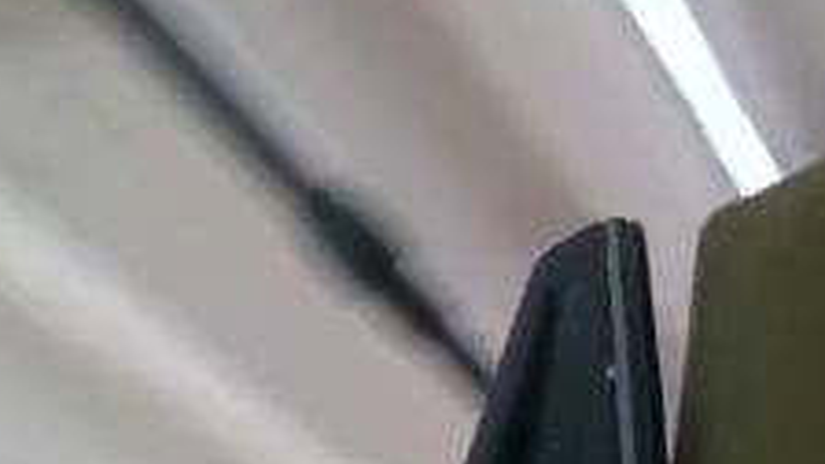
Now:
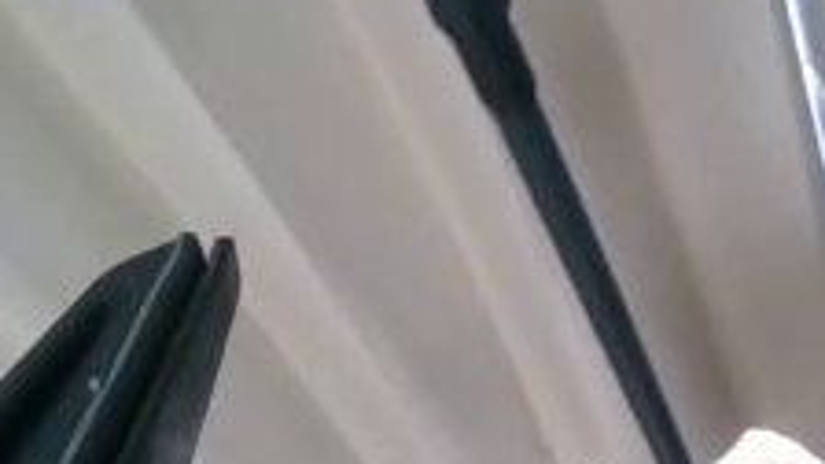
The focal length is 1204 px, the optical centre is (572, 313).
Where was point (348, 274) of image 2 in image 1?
[347, 441]
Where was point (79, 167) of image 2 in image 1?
[74, 395]
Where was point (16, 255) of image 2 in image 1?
out of view
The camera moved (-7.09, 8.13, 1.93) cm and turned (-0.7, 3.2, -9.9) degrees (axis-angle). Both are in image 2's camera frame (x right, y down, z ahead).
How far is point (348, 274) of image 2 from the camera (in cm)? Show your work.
Same point in image 1: (347, 441)
Lens distortion: small
With the camera's turn undone = (347, 441) rotated by (0.7, -3.2, 9.9) degrees = (259, 381)
Shift in y = 381 - 274 = 107 px
Pixels from centre = 381 - 313 = 68 px
Depth = (focal length · move down - pixels from centre · move ahead) / shift = (1204 · 8.13 - 68 · 1.93) / 107 = (9788.52 - 131.24) / 107 = 9657.28 / 107 = 90.3 cm
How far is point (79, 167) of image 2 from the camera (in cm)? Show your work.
Same point in image 1: (74, 395)
Lens distortion: small
With the camera's turn undone = (74, 395) rotated by (0.7, -3.2, 9.9) degrees = (-12, 287)
Shift in y = 287 - 167 = 120 px
Pixels from centre = 287 - 313 = -26 px
Depth = (focal length · move down - pixels from centre · move ahead) / shift = (1204 · 8.13 - (-26) · 1.93) / 120 = (9788.52 - (-50.18)) / 120 = 9838.7 / 120 = 82.0 cm
